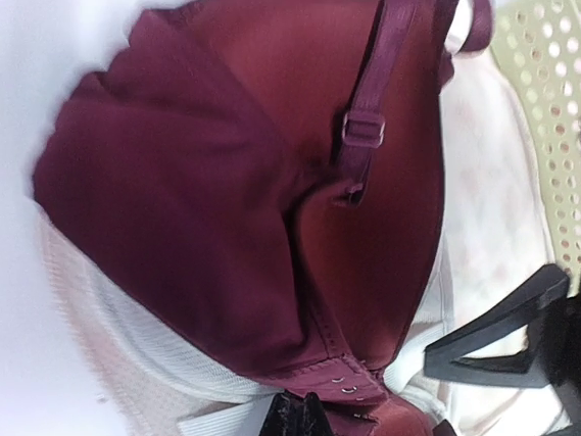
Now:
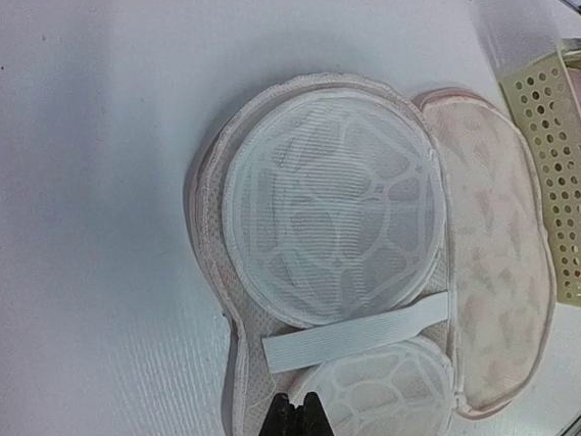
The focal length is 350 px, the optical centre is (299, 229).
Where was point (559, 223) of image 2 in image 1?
[559, 199]
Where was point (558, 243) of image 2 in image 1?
[557, 223]
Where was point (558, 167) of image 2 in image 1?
[559, 129]
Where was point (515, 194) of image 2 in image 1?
[507, 167]
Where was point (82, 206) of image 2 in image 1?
out of view
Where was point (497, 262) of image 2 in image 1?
[491, 259]
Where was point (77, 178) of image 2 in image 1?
out of view
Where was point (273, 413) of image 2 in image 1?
on the gripper
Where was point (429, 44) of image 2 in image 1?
out of view
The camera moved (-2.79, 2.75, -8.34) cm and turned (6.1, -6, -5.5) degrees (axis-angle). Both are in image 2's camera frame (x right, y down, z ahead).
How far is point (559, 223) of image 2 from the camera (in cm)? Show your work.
In image 1: (559, 199)
Lens distortion: too large to triangulate
Depth ≈ 29.9 cm
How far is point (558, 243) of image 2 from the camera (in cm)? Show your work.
In image 1: (557, 223)
Lens distortion: too large to triangulate
Depth ≈ 30.6 cm
